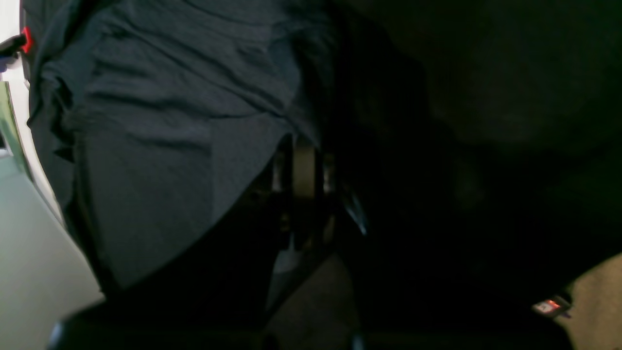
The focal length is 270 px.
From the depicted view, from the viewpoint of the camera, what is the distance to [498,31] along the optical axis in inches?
3.61

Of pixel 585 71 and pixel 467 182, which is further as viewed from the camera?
pixel 467 182

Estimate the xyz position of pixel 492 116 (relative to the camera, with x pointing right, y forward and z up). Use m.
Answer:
(0.070, 0.101, 0.022)

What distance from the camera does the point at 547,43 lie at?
8.6 cm

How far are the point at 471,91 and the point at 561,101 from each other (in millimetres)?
28

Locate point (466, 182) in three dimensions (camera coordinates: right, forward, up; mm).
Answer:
(67, 116, -3)

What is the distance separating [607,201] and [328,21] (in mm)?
126

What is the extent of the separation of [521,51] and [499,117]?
0.075 ft

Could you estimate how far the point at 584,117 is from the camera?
8.7cm

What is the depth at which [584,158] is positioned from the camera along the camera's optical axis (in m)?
0.091

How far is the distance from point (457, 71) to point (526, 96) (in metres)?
0.025

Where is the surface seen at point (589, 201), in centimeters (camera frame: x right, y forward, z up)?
(10.0, 9.4, -0.9)

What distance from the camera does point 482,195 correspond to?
0.373ft

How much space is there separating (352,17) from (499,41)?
58mm

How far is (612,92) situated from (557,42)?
0.023 meters

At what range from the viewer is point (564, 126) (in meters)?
0.091

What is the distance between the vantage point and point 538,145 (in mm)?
97

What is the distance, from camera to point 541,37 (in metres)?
0.086

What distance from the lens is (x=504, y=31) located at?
91 mm
